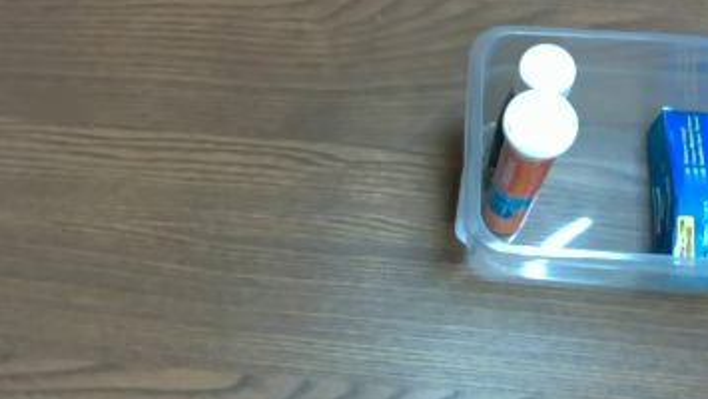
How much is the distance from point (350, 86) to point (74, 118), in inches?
Best guess: 7.6 inches.
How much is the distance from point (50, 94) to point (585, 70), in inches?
Best guess: 14.3 inches.
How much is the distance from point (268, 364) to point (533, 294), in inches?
Best guess: 6.9 inches.
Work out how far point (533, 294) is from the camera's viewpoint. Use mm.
Looks like 410 millimetres.
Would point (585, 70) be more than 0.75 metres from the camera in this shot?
No
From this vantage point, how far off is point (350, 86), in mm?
I'd say 468 millimetres.
